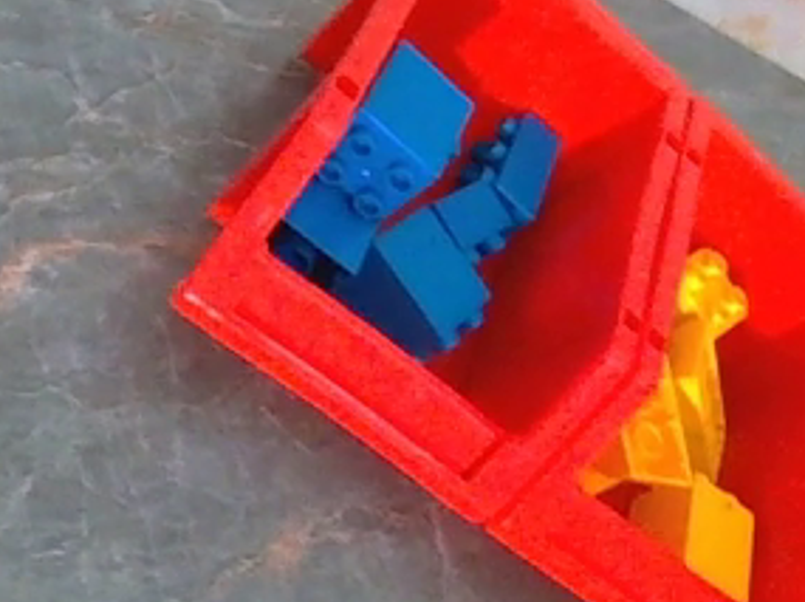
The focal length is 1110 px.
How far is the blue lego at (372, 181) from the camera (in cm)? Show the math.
Actual size ≈ 6.8 cm
Opposite edges: (324, 256), (442, 76)
Apparent size = √((442 − 324)² + (256 − 76)²) = 215 px
Distance from the camera = focal length × actual size / apparent size = 1110 × 6.8 / 215 = 35.1 cm
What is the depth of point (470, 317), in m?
0.37
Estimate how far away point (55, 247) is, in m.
0.33
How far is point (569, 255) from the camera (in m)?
0.39
